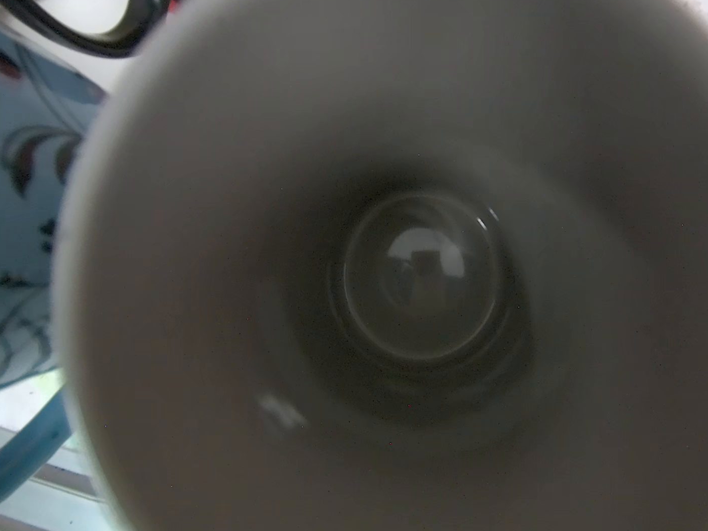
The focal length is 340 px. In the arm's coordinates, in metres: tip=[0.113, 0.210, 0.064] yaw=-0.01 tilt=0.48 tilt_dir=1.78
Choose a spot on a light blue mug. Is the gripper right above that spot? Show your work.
Light blue mug: pixel (11, 106)
Spot straight below the gripper: (409, 373)
Error right in the image ≈ -0.062 m
Error up in the image ≈ 0.074 m
Image right, in the arm's axes = (cos(yaw), sin(yaw)) = (cos(-0.01), sin(-0.01)) = (1.000, -0.010)
Image up, in the arm's axes = (-sin(yaw), cos(yaw)) = (0.010, 1.000)
Move = error right × image right + error up × image up = -0.062 × (1.000, -0.010) + 0.074 × (0.010, 1.000) = (-0.061, 0.075) m
New position = tip + move = (0.113, 0.210) + (-0.061, 0.075) = (0.052, 0.285) m
Distance to move = √((-0.061)² + 0.075²) = 0.097 m
Lined up (within 0.02 m)? 0.097 ≥ 0.02, so no
